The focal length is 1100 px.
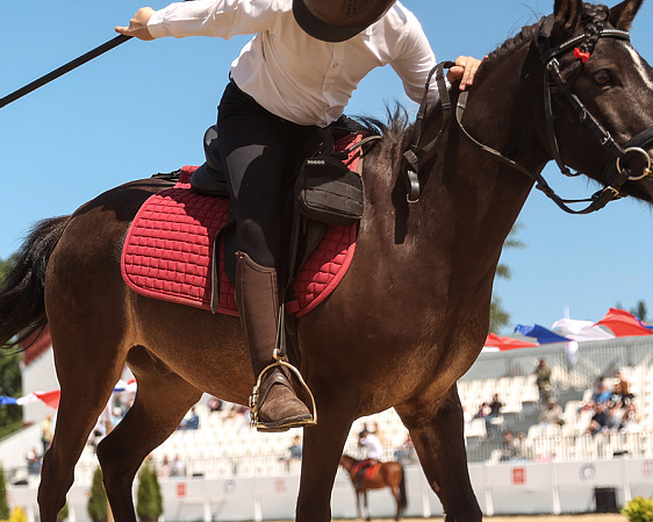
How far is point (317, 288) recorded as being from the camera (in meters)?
4.53

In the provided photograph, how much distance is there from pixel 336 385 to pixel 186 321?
0.92 m

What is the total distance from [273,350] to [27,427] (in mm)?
43755

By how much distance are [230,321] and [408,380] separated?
847 millimetres

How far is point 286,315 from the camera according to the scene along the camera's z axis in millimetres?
4606

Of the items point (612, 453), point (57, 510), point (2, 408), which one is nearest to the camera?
point (57, 510)

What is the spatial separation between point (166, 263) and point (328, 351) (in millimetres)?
999

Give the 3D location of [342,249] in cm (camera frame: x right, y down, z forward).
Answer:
(6, -5, 456)

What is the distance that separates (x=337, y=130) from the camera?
499cm

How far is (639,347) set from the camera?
2990 cm

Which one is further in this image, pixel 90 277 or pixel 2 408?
pixel 2 408

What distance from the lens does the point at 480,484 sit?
2217cm

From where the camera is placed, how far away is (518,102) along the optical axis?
177 inches

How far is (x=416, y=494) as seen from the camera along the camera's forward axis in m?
23.2

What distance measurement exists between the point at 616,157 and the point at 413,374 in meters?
1.17

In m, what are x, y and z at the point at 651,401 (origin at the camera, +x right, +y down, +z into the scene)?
(7.62, 3.30, 26.45)

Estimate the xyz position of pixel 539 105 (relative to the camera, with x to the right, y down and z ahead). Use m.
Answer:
(0.85, -0.62, 4.43)

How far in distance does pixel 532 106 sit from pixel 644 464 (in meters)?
17.0

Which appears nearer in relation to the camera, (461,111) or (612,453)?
(461,111)

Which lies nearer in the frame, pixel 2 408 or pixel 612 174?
pixel 612 174

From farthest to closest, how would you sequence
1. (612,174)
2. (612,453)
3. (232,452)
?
1. (232,452)
2. (612,453)
3. (612,174)

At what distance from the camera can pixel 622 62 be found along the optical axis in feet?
13.9

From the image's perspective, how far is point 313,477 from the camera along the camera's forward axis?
4503mm
